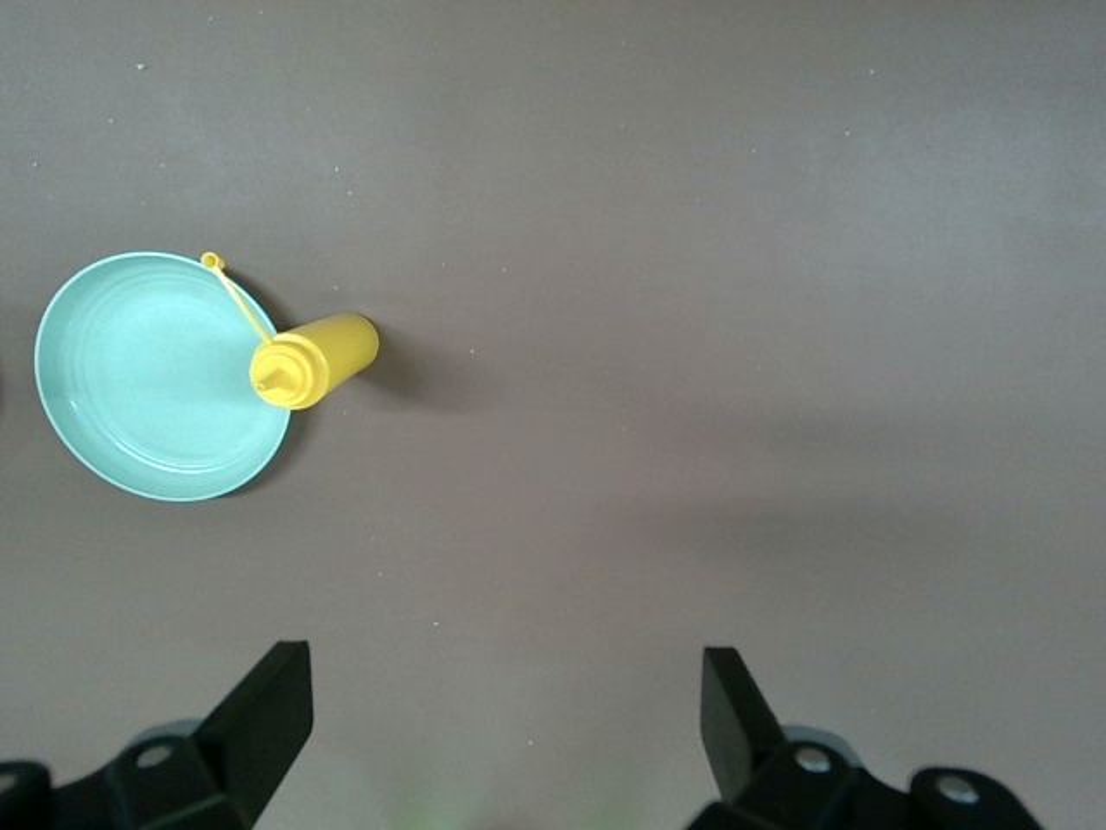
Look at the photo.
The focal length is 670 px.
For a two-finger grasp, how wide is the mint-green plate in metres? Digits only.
0.176
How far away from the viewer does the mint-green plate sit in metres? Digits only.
0.533
